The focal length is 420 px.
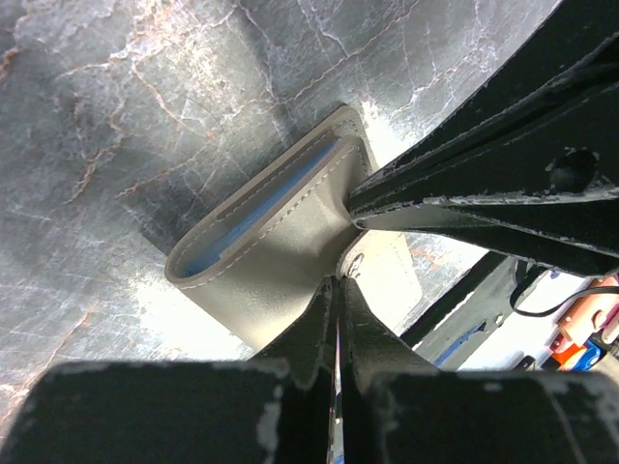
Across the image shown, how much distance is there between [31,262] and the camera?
0.359 feet

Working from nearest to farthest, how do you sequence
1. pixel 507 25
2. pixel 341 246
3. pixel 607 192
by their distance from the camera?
pixel 607 192 → pixel 341 246 → pixel 507 25

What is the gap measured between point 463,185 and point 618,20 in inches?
1.66

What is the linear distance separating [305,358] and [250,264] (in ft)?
0.159

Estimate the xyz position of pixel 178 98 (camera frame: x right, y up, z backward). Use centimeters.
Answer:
(-3.2, 3.3, -10.7)

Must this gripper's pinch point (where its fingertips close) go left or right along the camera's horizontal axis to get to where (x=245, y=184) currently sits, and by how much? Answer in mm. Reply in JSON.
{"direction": "left", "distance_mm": 30}

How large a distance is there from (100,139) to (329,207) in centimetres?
6.5

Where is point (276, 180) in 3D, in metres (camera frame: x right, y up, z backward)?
(-0.010, 0.016, -0.129)

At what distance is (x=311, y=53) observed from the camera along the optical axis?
122 mm

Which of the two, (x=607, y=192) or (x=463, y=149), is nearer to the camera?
(x=607, y=192)

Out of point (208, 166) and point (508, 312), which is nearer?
point (208, 166)

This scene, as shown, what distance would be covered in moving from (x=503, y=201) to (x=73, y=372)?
0.271 feet

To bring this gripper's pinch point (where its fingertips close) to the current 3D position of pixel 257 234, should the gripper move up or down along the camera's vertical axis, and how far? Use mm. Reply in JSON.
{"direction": "up", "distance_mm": 18}

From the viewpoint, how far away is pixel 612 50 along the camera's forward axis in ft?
0.220

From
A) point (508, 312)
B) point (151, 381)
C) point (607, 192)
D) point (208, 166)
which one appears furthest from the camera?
point (508, 312)

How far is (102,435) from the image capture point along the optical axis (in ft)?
0.104

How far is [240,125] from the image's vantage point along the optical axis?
0.121 meters

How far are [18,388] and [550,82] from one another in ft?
0.520

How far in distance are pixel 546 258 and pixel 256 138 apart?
9.4 centimetres

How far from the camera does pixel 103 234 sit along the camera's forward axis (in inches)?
4.56

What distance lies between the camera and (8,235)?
0.103 m

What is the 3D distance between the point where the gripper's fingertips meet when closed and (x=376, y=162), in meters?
0.048

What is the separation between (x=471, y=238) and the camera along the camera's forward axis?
0.128m

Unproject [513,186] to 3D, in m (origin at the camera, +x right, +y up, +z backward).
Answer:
(0.043, 0.010, -0.084)

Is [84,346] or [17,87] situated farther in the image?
[84,346]

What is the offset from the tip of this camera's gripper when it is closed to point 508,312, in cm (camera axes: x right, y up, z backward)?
(17.8, -5.8, -23.3)

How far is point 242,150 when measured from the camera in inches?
4.97
